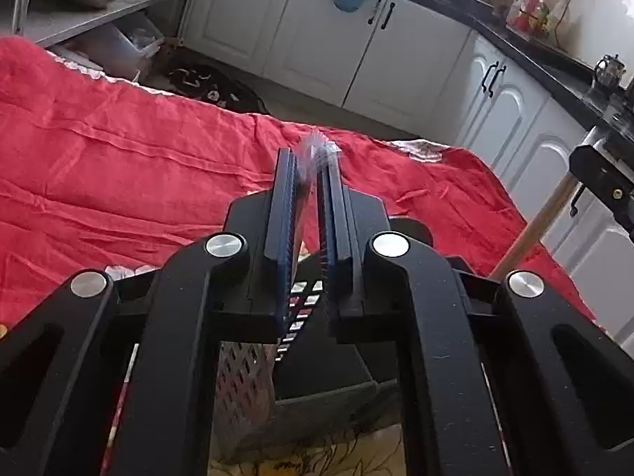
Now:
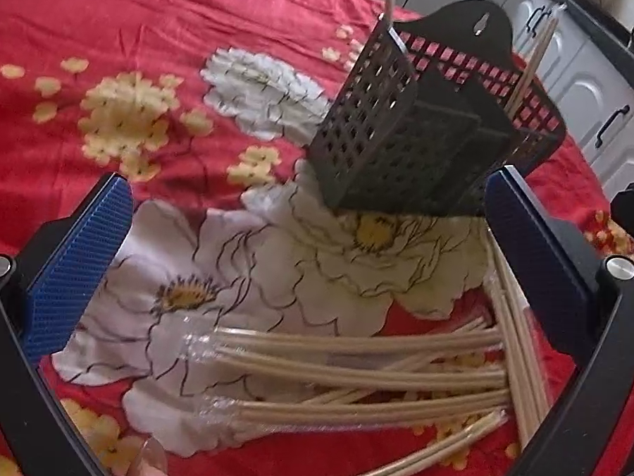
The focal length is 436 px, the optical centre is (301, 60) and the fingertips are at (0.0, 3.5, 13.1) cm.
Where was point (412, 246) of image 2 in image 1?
out of view
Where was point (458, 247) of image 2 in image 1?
[386, 463]
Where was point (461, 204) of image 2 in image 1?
[386, 416]
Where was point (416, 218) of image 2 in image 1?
[329, 448]
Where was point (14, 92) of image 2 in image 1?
out of view
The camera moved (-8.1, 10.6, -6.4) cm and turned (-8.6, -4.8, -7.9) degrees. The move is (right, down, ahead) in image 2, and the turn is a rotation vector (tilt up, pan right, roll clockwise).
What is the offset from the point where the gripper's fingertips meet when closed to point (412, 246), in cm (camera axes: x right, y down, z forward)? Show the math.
In image 1: out of view, so can't triangulate
Depth ≈ 27.9 cm
Right of the camera ≈ 7.8 cm
Down from the camera ≈ 13.0 cm
Offset = (right, down, depth) - fingertips = (7.8, 13.0, 27.9) - (0.0, 3.5, 13.1) = (7.8, 9.5, 14.8) cm
Would closing now pinch that exact spot? no
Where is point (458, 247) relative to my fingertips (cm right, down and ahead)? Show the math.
In image 1: (386, 463)
Lens distortion: too large to triangulate
Depth ≈ 29.5 cm
Right of the camera ≈ 12.0 cm
Down from the camera ≈ 14.3 cm
Offset = (right, down, depth) - fingertips = (12.0, 14.3, 29.5) - (0.0, 3.5, 13.1) = (12.0, 10.8, 16.4) cm
Would closing now pinch that exact spot? no
